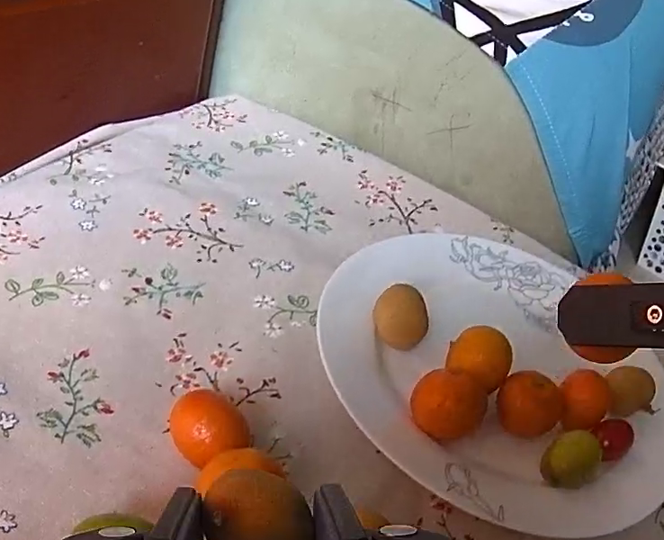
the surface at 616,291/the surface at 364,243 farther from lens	surface at 364,243
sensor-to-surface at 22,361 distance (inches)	10.6
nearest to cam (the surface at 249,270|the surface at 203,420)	surface at 203,420
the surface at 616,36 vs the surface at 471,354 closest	surface at 471,354
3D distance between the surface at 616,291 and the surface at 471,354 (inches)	4.7
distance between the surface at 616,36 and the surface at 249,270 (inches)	10.4
